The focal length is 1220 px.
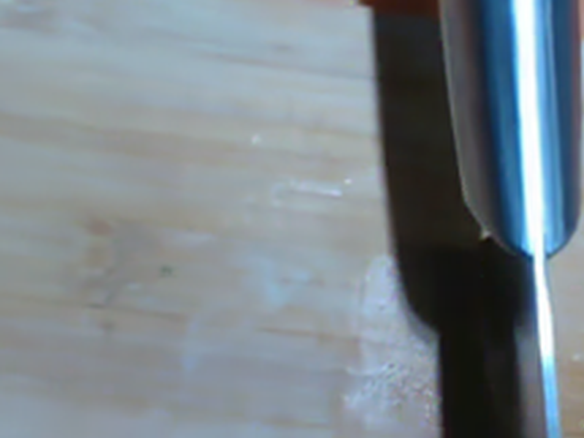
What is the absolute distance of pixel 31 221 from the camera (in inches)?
10.27

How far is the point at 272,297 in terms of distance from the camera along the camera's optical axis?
0.855 feet

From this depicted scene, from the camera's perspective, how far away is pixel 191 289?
0.855ft

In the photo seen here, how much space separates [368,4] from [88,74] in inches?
2.69

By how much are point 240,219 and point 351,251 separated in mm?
25

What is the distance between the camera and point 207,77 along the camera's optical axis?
0.871 feet

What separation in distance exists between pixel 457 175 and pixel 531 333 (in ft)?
0.29

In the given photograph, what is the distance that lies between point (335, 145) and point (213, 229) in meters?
0.03

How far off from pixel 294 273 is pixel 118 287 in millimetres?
37

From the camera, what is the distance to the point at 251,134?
0.868 feet

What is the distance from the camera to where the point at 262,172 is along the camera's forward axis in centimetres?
26.4

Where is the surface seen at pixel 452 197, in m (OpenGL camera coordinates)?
(0.035, 0.005, -0.264)

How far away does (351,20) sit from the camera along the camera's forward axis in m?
0.27

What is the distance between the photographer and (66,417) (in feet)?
0.84

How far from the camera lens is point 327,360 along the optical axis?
259mm

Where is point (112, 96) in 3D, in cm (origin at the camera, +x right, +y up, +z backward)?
(-3.9, 2.6, -26.4)

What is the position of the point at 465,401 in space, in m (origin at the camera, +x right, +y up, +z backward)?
(0.037, -0.038, -0.258)

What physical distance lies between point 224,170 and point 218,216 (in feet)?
0.03
